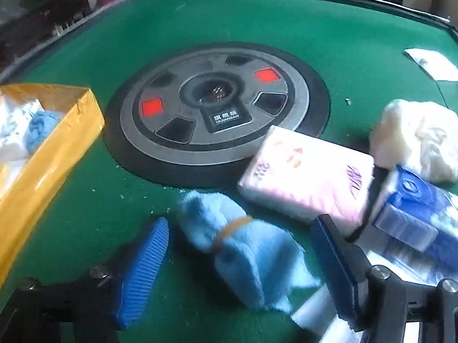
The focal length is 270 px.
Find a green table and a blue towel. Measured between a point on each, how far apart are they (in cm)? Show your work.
Green table: pixel (321, 34), depth ≈ 34.4 cm
Blue towel: pixel (248, 248), depth ≈ 11.3 cm
Difference in the image plane ≈ 24.5 cm
Depth difference = 34.4 - 11.3 = 23.1 cm
Straight-line distance = √(difference in the image plane² + depth difference²) = √(24.5² + 23.1²) = 33.7 cm
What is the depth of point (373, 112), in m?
0.225
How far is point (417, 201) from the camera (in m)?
0.120
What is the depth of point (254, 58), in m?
0.297
